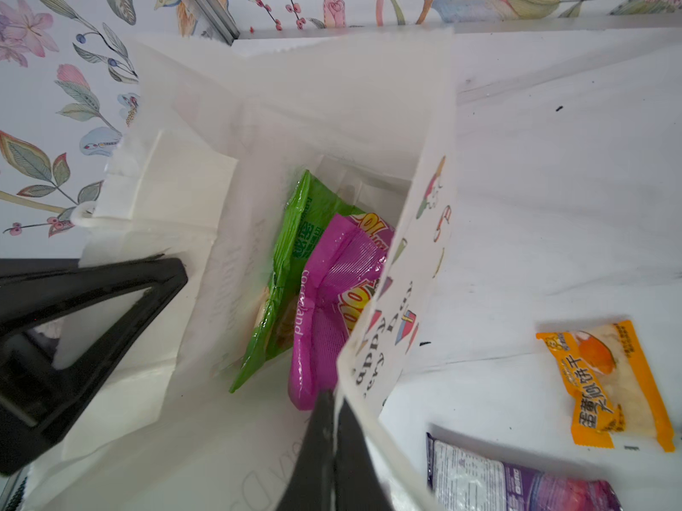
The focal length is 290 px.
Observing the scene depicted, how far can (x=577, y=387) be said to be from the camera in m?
0.270

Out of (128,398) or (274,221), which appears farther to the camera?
(274,221)

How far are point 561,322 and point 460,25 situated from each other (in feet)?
1.379

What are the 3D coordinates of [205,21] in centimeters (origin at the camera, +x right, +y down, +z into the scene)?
(-29.6, -48.0, 59.1)

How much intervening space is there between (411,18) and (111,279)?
1.842 ft

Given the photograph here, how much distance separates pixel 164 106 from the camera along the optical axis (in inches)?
4.69

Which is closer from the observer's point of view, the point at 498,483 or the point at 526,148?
the point at 498,483

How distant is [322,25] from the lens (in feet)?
1.767

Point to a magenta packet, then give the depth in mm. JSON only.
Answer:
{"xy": [331, 283], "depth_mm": 201}

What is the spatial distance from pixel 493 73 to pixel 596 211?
8.35 inches

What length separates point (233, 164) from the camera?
15.3 cm

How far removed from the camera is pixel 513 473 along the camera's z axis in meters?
0.273

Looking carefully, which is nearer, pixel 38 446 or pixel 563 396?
pixel 38 446

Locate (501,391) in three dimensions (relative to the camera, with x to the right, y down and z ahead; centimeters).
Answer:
(16.3, 12.9, 30.6)

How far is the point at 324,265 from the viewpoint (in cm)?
19.6

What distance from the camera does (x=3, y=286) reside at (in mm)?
94

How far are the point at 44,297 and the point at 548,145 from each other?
44.8 cm

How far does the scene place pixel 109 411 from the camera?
14.4cm

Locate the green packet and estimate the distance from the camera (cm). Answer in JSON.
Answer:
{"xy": [300, 222], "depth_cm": 20.5}
